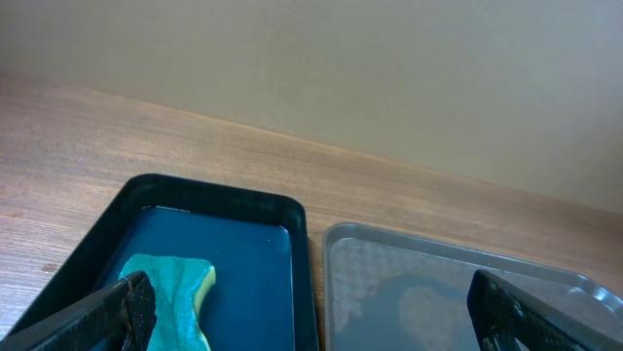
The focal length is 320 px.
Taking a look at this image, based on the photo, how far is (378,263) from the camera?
0.364 meters

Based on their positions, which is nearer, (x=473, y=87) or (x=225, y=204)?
(x=225, y=204)

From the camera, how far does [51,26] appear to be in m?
0.494

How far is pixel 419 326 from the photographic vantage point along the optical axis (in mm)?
303

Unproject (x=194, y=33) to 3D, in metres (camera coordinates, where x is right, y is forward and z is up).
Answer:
(-0.191, 0.506, 0.230)

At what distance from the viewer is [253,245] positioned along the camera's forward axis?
1.110 ft

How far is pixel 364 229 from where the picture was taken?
393 millimetres

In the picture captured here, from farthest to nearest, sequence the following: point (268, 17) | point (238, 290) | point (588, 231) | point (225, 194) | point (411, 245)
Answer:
point (588, 231)
point (268, 17)
point (411, 245)
point (225, 194)
point (238, 290)

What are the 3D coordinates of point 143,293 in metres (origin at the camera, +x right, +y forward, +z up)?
(-0.049, 0.091, -0.034)

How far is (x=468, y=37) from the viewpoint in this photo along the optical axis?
20.55 inches

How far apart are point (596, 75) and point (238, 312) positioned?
711mm

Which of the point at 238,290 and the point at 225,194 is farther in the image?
the point at 225,194

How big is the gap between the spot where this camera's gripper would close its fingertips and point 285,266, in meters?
0.238

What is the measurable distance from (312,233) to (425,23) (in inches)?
15.21

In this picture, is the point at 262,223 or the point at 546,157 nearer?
the point at 262,223

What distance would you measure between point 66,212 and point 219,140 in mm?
244

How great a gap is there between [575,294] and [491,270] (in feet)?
0.386

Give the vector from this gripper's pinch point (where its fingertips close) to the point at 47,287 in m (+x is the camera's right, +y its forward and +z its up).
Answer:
(-0.170, 0.106, -0.038)

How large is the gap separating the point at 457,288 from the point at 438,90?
35.6 centimetres

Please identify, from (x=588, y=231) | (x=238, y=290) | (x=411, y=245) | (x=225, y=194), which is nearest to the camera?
(x=238, y=290)

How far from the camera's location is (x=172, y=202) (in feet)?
1.133

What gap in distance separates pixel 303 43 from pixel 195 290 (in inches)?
16.56

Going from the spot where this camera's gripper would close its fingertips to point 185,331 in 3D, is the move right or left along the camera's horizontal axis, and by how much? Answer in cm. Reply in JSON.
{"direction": "left", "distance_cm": 8.5}

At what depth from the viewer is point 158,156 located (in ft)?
1.419

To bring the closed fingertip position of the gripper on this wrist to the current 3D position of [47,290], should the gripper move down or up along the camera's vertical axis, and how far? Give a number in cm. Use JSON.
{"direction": "down", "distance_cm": 3.9}

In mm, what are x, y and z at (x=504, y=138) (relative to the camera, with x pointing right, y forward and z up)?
(382, 625, 75)

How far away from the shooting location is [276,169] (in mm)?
489
